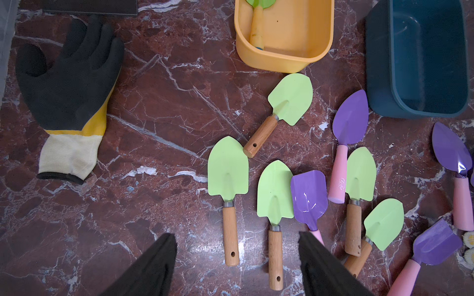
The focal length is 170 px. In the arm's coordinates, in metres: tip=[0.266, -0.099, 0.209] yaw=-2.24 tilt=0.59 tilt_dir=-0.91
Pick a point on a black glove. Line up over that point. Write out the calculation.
Black glove: at (69, 77)
Where the gripper would land: (217, 190)
Offset right in the image ≈ -0.216 m
Offset up in the image ≈ 0.158 m
Image right, in the arm's axes = (cos(yaw), sin(yaw)) = (cos(-2.24), sin(-2.24)) = (-0.620, -0.784)
Image up, in the arm's axes = (-sin(yaw), cos(yaw)) = (0.784, -0.620)
Move = offset right × image right + offset up × image up = -0.216 × (-0.620, -0.784) + 0.158 × (0.784, -0.620) = (0.258, 0.071) m
Target = tip + move = (0.266, -0.099) + (0.258, 0.071) = (0.524, -0.028) m
Length of the move = √(0.258² + 0.071²) = 0.268 m
Already lined up (within 0.02 m)? 0.268 ≥ 0.02, so no
